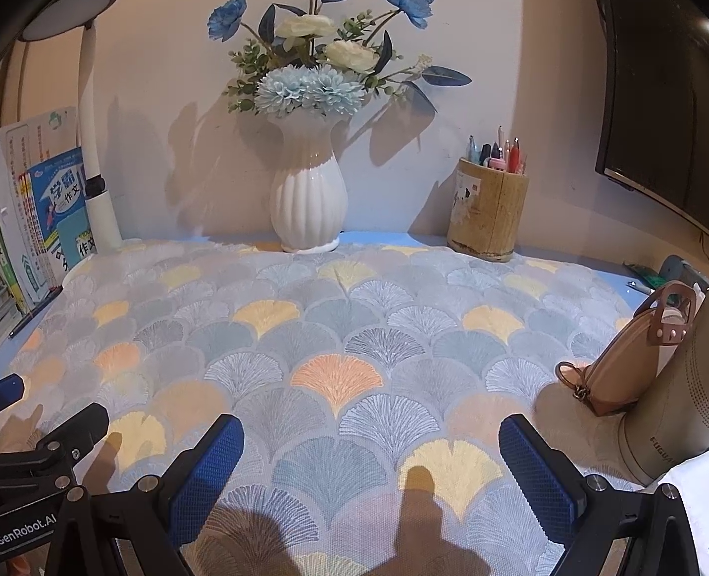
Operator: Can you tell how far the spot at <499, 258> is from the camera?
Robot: 13.8 in.
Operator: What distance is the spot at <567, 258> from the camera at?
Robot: 16.0 in.
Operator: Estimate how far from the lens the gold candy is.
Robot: Not in view.
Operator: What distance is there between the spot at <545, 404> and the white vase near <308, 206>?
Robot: 11.2 in.
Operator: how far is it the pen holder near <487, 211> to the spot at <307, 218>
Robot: 8.1 in.
